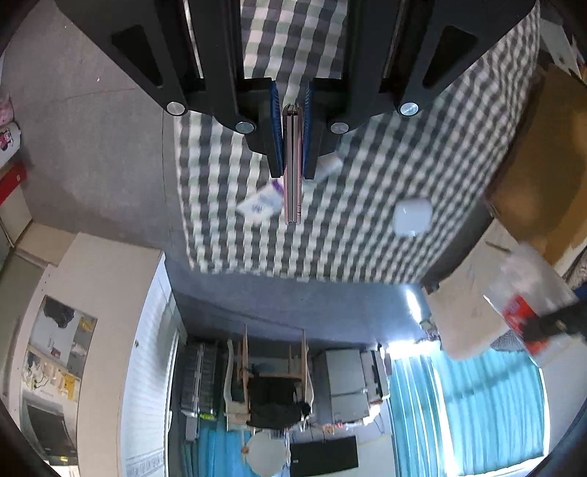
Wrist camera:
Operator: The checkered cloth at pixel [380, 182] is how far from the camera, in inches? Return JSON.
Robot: {"answer_in": 8.6}
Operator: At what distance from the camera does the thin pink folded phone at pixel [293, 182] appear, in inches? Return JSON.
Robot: {"answer_in": 4.5}
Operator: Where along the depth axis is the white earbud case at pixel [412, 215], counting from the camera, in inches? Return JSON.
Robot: {"answer_in": 9.0}
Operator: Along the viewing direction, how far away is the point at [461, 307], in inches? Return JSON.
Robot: {"answer_in": 39.6}
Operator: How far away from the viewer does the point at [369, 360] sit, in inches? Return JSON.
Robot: {"answer_in": 80.0}
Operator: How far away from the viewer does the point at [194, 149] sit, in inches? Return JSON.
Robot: {"answer_in": 6.9}
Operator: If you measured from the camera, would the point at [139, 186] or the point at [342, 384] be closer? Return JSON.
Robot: {"answer": "point at [139, 186]"}
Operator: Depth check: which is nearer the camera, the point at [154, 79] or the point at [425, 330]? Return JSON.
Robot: {"answer": "point at [154, 79]"}
